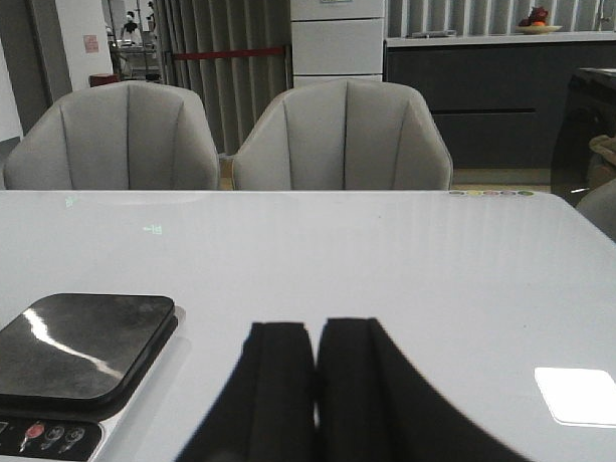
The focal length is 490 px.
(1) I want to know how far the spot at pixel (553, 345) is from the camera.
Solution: About 0.455 m.
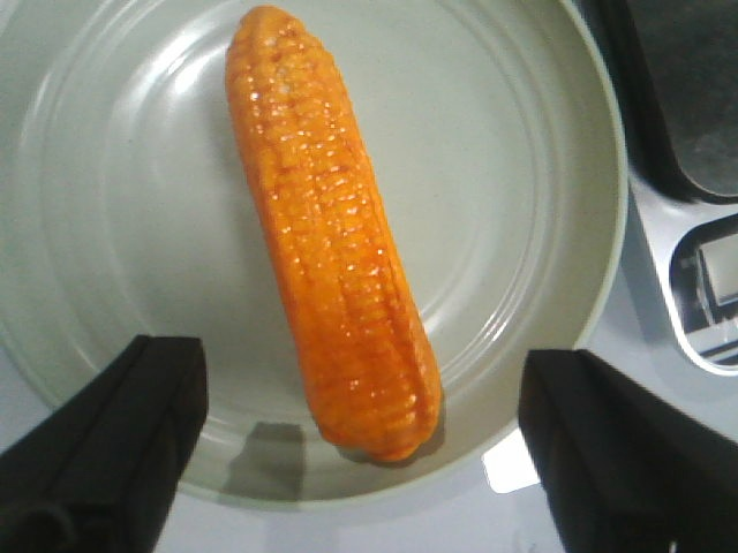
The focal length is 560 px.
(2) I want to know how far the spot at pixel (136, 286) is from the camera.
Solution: About 0.182 m.
